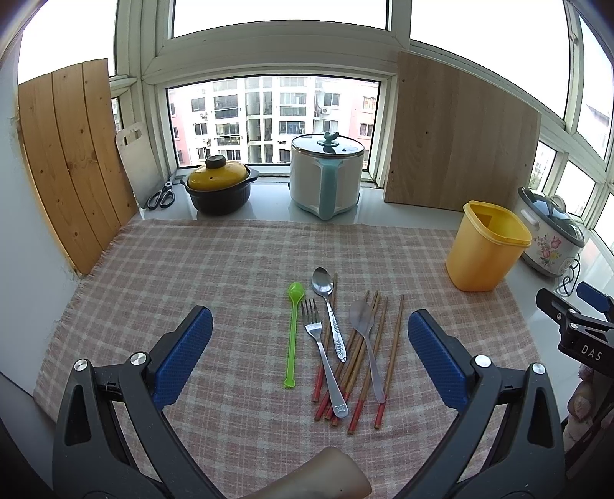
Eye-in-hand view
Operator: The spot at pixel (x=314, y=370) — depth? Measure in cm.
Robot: Maybe 27.2 centimeters.
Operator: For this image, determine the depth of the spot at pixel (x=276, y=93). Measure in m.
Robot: Its depth is about 0.559 meters.
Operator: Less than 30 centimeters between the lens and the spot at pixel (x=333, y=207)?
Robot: no
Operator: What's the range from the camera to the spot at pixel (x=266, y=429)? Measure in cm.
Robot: Somewhere near 20.7 centimeters.
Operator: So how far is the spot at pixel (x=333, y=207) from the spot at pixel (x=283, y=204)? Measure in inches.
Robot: Roughly 6.0 inches in a straight line.
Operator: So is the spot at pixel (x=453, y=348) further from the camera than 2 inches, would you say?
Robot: yes
